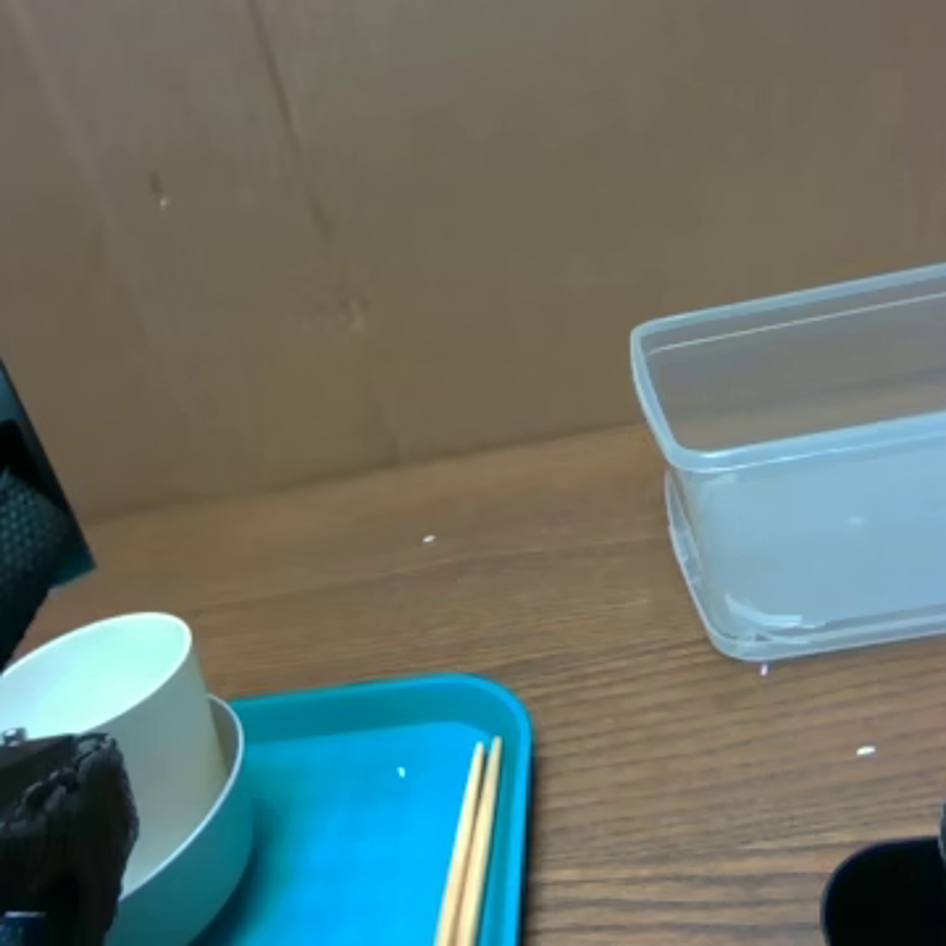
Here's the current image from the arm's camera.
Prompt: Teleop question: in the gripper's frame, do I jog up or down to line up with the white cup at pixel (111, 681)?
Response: In the gripper frame, the vertical direction toward the white cup at pixel (111, 681) is down.

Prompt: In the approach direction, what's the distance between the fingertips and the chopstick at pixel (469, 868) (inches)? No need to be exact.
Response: Measured along the approach axis, the fingertips are short of the chopstick at pixel (469, 868) by 6 inches.

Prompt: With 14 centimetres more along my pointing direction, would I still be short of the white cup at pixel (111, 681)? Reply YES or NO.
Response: YES

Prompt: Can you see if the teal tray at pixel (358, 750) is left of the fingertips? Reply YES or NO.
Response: YES

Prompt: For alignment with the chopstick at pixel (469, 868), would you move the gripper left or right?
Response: For alignment with the chopstick at pixel (469, 868), the direction of travel is left.

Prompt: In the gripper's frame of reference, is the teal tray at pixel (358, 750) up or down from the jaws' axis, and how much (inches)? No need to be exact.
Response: The up/down offset of the teal tray at pixel (358, 750) from the tool axis, in the tool frame, is 8 inches down.

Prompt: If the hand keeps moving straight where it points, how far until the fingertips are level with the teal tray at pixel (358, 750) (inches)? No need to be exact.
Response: To be level with the teal tray at pixel (358, 750), the gripper must still advance 9 inches.

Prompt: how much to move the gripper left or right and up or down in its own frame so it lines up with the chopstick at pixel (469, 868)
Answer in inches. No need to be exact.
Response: To center the chopstick at pixel (469, 868) on the tool axis, the gripper moves 1 inch left and 7 inches down.

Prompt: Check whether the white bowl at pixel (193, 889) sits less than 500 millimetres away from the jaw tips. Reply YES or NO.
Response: YES

